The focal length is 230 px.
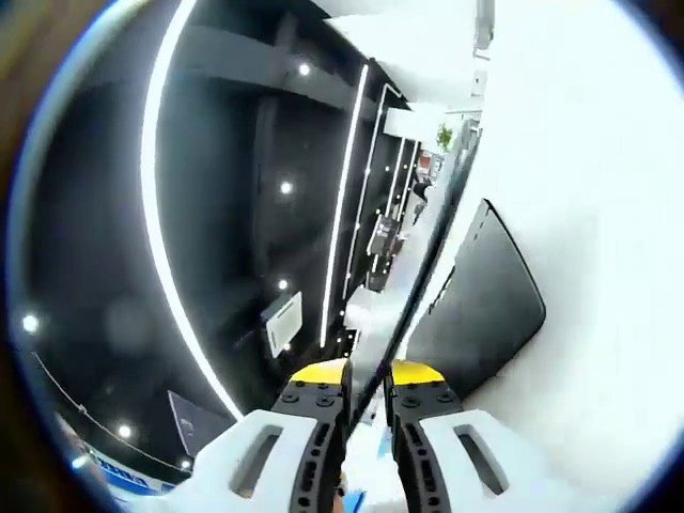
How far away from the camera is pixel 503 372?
116 mm

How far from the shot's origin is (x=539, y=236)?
0.362 feet
